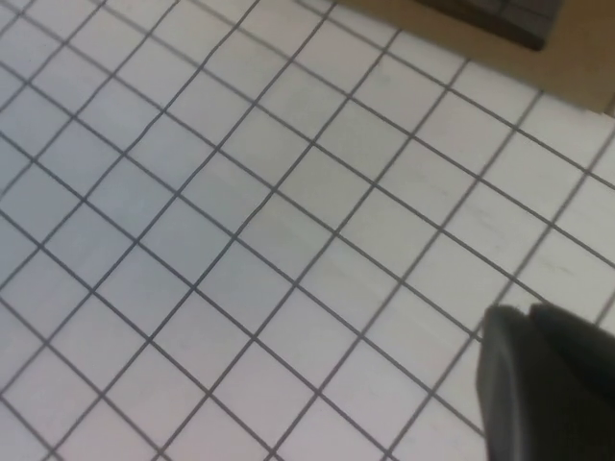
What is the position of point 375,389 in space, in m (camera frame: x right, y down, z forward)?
(0.042, 0.086, 0.327)

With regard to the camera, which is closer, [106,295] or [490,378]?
[490,378]

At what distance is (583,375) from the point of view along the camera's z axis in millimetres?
87

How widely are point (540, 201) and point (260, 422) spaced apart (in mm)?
208

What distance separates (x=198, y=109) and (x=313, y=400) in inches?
7.96

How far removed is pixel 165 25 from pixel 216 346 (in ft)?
0.748

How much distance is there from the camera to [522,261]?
0.339m

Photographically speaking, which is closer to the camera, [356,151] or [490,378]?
[490,378]

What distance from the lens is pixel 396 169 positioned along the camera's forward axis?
0.363 metres

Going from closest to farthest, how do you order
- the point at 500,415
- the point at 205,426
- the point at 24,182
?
the point at 500,415
the point at 205,426
the point at 24,182

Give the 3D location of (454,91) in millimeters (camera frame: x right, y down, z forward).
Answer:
(98, -93, 371)

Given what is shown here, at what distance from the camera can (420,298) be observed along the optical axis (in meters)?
0.339

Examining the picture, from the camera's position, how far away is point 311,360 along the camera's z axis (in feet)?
1.099

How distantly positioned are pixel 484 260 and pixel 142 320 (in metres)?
0.207

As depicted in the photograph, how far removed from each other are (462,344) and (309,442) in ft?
0.333

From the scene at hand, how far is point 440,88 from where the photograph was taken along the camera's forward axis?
0.371m

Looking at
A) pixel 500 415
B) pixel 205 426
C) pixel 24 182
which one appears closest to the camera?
pixel 500 415

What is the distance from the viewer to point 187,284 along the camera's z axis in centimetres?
35.6

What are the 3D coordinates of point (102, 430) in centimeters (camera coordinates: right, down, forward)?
(-11.4, 11.2, 33.8)

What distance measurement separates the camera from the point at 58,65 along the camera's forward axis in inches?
16.17

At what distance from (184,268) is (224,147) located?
8.3 cm

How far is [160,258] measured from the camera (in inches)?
14.26
